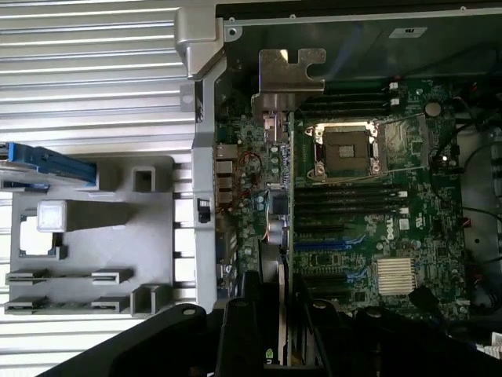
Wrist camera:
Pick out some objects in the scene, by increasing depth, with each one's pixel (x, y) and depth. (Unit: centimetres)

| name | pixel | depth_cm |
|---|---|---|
| green motherboard | [360, 239] | 37.1 |
| silver heat sink | [396, 276] | 37.4 |

